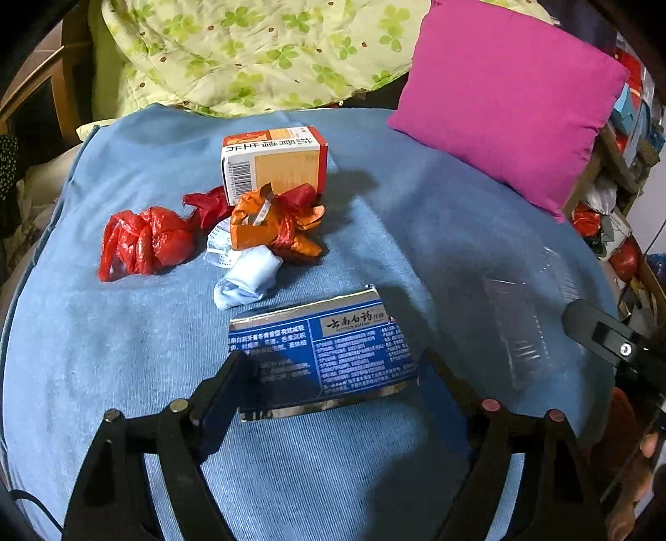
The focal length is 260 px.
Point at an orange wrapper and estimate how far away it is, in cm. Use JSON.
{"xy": [271, 225], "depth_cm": 16.9}
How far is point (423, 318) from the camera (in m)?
0.17
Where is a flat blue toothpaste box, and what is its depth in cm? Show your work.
Position in the image: (329, 354)
Edge pixels: (255, 367), (402, 333)
Size in the image = √((402 − 255)² + (367 − 333)²) = 151 px
Physical size ≈ 7.5 cm
Depth = focal length × physical size / size in the image = 260 × 7.5 / 151 = 12.9 cm
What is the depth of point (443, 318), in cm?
17.1
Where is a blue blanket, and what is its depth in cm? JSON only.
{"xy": [125, 375], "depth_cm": 13.0}
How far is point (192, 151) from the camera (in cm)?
33.4
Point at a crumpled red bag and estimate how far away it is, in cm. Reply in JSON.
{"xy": [142, 244], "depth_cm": 16.7}
